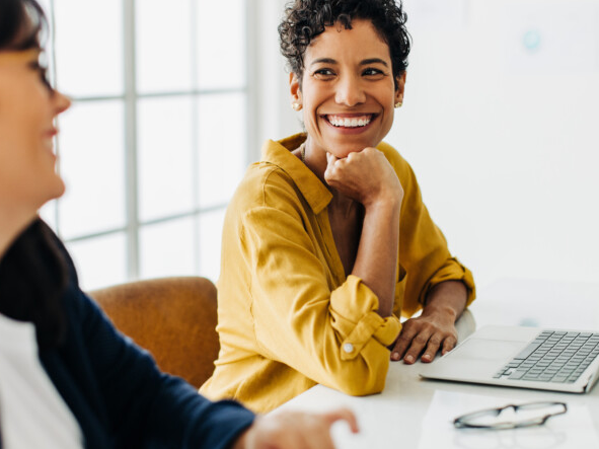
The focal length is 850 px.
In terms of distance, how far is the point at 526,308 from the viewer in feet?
5.95

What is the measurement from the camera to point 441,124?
10.9 ft

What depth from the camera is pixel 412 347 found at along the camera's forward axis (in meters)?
1.49

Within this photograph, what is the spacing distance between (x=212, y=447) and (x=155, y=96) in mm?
2004

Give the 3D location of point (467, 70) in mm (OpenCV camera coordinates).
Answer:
(640, -585, 3242)

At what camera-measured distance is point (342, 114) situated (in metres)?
1.67

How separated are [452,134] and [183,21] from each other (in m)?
1.11

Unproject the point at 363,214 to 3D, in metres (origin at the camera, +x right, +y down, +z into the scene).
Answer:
(0.13, -0.02, 1.78)

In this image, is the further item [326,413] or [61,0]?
[61,0]

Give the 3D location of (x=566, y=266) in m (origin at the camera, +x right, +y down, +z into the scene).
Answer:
(1.00, 0.16, 3.18)

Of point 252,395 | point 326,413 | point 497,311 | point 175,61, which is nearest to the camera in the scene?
point 326,413

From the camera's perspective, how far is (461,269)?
1876mm

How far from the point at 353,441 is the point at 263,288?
0.42 meters

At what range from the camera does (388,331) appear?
1373mm

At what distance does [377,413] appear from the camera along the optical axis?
1.20 meters

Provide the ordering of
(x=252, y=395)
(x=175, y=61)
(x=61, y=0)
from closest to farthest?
(x=252, y=395) < (x=61, y=0) < (x=175, y=61)

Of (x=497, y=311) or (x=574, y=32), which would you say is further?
(x=574, y=32)

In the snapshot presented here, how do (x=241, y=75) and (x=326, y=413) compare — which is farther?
(x=241, y=75)

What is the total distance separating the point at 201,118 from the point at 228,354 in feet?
5.34

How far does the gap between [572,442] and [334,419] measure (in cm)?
34

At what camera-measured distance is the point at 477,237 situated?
3.32 metres

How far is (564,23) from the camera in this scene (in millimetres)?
3070

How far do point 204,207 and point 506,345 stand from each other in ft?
5.95
